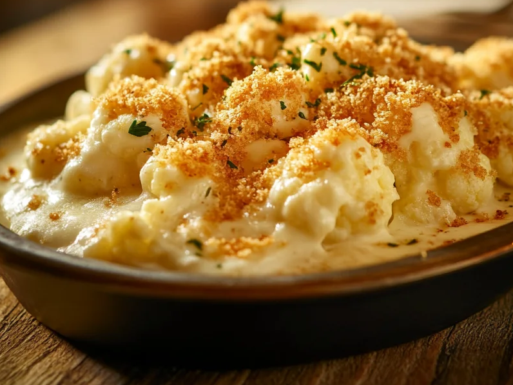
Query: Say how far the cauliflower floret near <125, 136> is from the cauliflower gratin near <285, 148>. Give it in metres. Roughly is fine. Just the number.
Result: 0.05
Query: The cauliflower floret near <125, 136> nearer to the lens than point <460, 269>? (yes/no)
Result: no
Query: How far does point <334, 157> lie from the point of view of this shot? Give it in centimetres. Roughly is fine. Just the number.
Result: 34
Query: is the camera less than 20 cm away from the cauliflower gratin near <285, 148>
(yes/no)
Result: no
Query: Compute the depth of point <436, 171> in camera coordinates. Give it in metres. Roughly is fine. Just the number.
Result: 0.37
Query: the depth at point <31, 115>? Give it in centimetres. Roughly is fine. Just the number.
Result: 46
